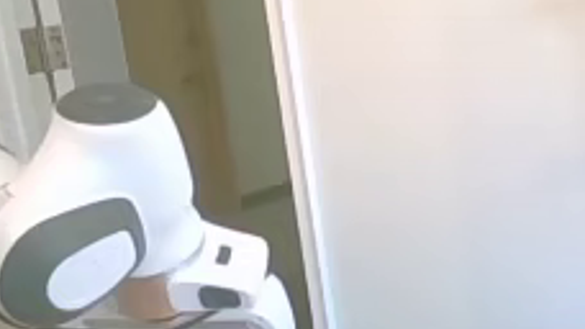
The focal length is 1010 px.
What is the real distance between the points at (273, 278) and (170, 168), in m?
0.142
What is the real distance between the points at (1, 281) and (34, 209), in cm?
5.0
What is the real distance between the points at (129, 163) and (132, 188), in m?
0.019
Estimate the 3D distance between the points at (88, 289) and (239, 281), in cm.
12.7
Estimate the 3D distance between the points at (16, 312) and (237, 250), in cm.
18.7
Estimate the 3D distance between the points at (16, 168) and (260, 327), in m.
0.219
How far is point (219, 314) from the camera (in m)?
0.782
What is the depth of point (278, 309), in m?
0.795
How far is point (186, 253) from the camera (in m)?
0.750
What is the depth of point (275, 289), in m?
0.803
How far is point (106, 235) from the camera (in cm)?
66.7
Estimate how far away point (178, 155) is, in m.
0.715
